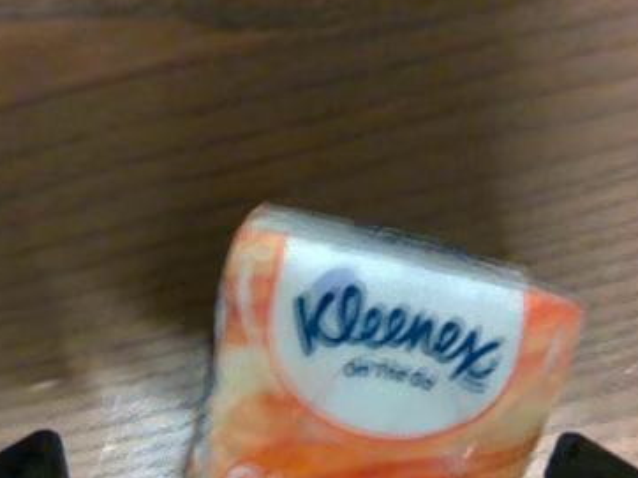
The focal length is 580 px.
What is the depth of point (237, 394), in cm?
8.0
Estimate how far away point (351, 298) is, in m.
0.076
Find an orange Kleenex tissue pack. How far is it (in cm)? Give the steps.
Position in the image: (393, 343)
Opposite edges: (211, 389), (533, 446)
Apparent span = sqrt((533 - 211)^2 + (446 - 389)^2) = 327 px
Real span: about 4.7 cm
Distance = focal length * real span / apparent span = 580 * 4.7 / 327 = 8.3 cm
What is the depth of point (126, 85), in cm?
9.7
